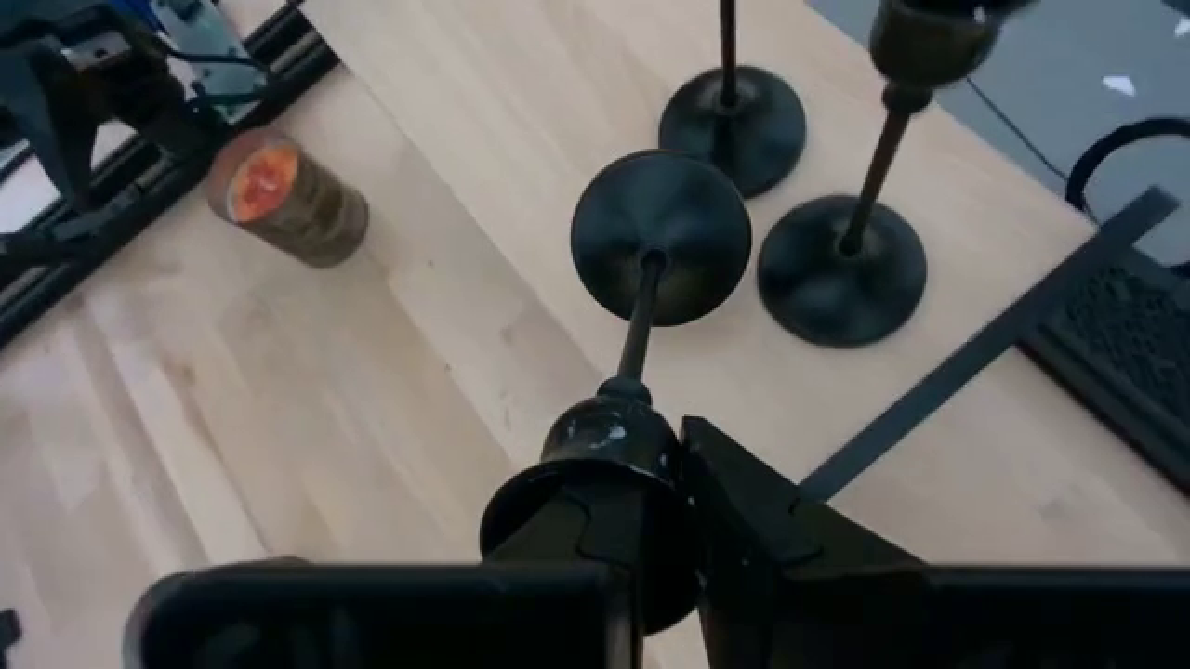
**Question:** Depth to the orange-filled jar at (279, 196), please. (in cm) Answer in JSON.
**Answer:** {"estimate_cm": 41.8}

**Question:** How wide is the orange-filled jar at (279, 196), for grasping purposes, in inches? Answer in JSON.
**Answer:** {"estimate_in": 2.7}

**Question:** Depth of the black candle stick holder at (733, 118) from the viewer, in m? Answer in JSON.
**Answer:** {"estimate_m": 0.262}

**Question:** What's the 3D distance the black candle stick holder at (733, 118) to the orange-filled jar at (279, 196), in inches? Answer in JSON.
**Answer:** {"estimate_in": 12.8}

